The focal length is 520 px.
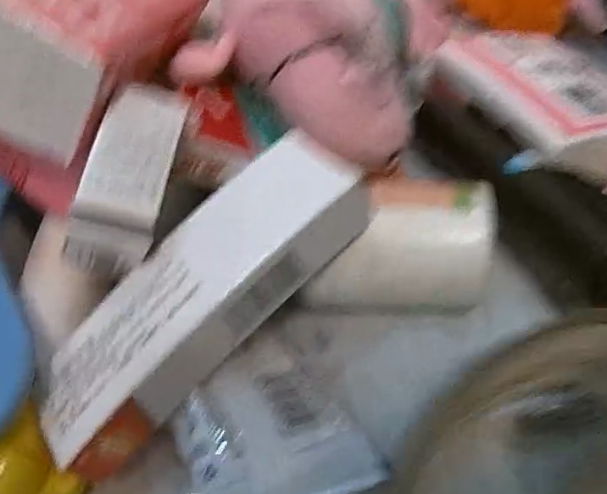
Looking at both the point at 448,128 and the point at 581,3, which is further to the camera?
the point at 581,3

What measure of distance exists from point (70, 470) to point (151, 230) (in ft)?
0.276

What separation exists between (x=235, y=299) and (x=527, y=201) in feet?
0.432

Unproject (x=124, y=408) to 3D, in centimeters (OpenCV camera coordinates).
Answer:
(-5.8, 4.7, 15.1)

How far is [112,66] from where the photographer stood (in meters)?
0.179

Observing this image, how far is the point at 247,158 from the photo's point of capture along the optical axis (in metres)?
0.222

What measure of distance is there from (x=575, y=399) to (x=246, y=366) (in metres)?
0.123

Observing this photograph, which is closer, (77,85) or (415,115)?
(77,85)

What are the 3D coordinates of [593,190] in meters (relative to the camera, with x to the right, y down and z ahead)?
(0.123, -0.029, 0.201)

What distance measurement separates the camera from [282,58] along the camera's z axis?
217mm

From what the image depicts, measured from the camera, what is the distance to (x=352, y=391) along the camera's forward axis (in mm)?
191

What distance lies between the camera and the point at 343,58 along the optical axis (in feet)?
0.700

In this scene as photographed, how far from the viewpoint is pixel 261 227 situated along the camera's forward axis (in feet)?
0.565

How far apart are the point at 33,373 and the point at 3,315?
0.090ft

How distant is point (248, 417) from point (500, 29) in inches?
15.53

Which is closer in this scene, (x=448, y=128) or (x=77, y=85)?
(x=77, y=85)

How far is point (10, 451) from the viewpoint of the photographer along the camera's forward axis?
0.476 ft

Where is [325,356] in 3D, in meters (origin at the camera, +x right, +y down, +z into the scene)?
(0.008, 0.043, 0.202)

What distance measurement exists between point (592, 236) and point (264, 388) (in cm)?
13.8

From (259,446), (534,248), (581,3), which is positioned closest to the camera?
(259,446)

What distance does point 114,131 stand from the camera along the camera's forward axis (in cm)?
18.4

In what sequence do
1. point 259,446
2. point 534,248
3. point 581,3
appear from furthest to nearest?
1. point 581,3
2. point 534,248
3. point 259,446

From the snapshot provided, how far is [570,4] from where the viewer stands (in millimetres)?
364
